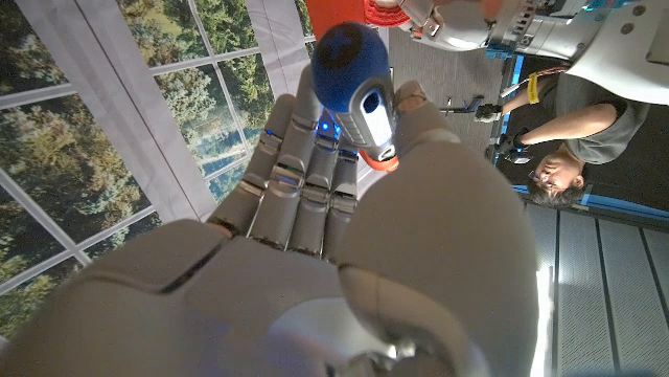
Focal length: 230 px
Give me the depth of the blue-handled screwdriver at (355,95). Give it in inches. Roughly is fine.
I'd estimate 3 inches.
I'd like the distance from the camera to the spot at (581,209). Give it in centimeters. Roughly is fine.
Maybe 161 centimeters.
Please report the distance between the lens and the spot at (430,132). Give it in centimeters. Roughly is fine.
Estimated at 9 centimeters.
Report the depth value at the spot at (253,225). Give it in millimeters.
Its depth is about 101 millimeters.
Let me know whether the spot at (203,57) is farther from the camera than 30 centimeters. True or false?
True
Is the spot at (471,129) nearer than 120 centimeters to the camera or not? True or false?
False
